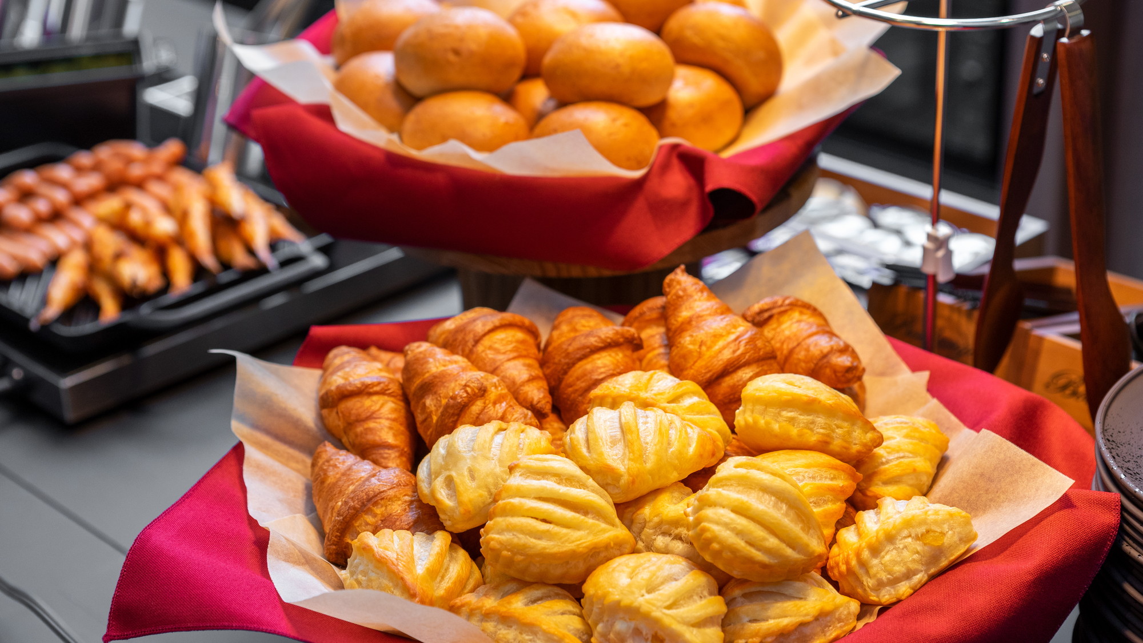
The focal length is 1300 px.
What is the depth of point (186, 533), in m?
0.610
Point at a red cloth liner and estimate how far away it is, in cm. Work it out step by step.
Position in the image: (500, 200)
Edge pixels: (267, 168), (756, 210)
Apparent span = sqrt((756 - 267)^2 + (210 - 168)^2) = 491 px
True span: about 28.4 cm
Distance = focal length * true span / apparent span = 1300 * 28.4 / 491 = 75.2 cm
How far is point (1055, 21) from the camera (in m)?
0.634
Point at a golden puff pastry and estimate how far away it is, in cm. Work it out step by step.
Position in the image: (552, 523)
Edge pixels: (488, 516), (630, 532)
Apparent span = sqrt((630 - 488)^2 + (532 - 516)^2) = 143 px
True span: about 6.2 cm
Distance = focal length * true span / apparent span = 1300 * 6.2 / 143 = 56.4 cm
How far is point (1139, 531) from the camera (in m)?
0.561
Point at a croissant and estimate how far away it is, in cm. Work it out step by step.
Position in the image: (712, 343)
Edge pixels: (667, 275), (740, 402)
Apparent span = sqrt((740 - 667)^2 + (402 - 275)^2) = 146 px
True span: about 7.6 cm
Distance = focal length * true span / apparent span = 1300 * 7.6 / 146 = 67.7 cm
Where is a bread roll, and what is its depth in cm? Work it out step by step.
Position in the image: (459, 53)
Edge pixels: (395, 58), (522, 48)
Apparent span = sqrt((522 - 395)^2 + (58 - 48)^2) = 127 px
True span: about 7.8 cm
Distance = focal length * true span / apparent span = 1300 * 7.8 / 127 = 79.8 cm
